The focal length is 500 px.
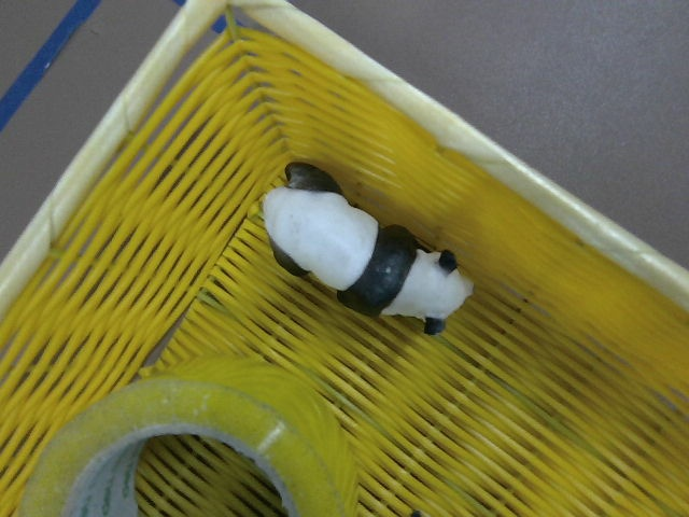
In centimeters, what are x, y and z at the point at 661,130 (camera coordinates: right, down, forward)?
(13.2, -5.2, 20.7)

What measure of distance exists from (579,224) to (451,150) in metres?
0.042

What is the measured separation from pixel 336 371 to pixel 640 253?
0.121 meters

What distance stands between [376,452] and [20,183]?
19.7 cm

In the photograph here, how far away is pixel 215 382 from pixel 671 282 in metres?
0.144

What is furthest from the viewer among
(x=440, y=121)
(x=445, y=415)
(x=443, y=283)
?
(x=445, y=415)

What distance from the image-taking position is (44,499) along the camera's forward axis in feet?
0.554

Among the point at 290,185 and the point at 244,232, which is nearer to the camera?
the point at 290,185

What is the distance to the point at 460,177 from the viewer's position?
0.511 ft

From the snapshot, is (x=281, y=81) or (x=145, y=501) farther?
(x=145, y=501)

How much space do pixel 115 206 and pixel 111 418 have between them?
72 mm

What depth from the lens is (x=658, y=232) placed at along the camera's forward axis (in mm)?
205

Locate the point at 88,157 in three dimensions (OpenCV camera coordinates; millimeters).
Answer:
(-82, -32, 159)

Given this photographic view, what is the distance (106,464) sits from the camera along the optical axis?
0.593ft

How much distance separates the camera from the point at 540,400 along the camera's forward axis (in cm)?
19.9

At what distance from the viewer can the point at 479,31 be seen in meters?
0.214

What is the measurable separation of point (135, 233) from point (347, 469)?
0.393 ft

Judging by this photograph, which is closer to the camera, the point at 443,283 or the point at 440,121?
the point at 440,121

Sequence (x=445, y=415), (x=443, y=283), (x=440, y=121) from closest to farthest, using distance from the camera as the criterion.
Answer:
(x=440, y=121) < (x=443, y=283) < (x=445, y=415)

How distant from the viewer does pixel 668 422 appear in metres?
0.191

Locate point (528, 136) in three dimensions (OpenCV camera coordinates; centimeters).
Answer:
(7.8, -5.1, 21.0)

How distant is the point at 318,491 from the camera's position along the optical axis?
169 millimetres

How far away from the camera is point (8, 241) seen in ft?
0.737
